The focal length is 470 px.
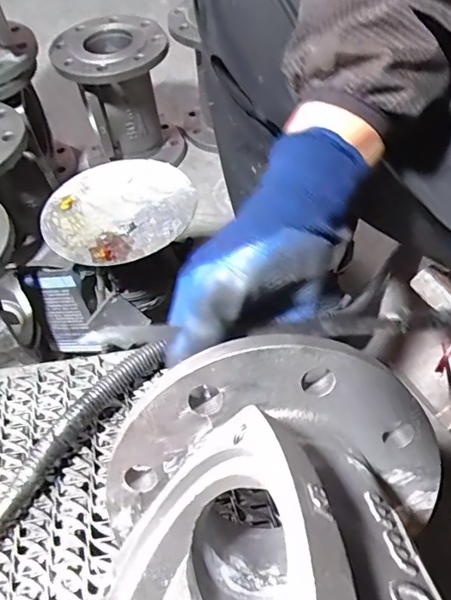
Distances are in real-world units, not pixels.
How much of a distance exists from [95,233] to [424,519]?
1.285 feet

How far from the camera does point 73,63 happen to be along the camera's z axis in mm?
752

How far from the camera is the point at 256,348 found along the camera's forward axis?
0.24 m

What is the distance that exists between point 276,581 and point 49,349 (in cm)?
49.2

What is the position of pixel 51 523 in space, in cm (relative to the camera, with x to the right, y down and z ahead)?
(-13.6, 17.5, 36.9)

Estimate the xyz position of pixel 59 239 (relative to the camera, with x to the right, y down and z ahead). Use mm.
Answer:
(-174, -64, 497)

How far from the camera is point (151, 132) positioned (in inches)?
35.09

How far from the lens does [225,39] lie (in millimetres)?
367

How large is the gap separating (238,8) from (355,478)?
0.34 meters

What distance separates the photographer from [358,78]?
27.0cm

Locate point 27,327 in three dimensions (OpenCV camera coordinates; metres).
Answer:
(-0.278, 0.039, 0.665)

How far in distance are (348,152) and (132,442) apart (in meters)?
0.20

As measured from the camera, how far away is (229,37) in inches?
14.43

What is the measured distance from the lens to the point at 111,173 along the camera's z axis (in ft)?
1.85

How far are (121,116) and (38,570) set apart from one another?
0.75 m

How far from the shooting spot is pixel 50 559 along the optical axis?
35.2 cm

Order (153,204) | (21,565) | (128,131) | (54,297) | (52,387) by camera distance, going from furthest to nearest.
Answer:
1. (128,131)
2. (54,297)
3. (153,204)
4. (52,387)
5. (21,565)

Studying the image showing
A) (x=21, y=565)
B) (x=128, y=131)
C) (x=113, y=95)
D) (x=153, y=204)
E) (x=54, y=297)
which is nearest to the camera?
(x=21, y=565)

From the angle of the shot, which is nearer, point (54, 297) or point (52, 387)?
point (52, 387)

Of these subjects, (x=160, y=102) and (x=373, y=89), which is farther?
(x=160, y=102)

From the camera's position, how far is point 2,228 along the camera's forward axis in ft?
1.75

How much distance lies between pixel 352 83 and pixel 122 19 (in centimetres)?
72.7
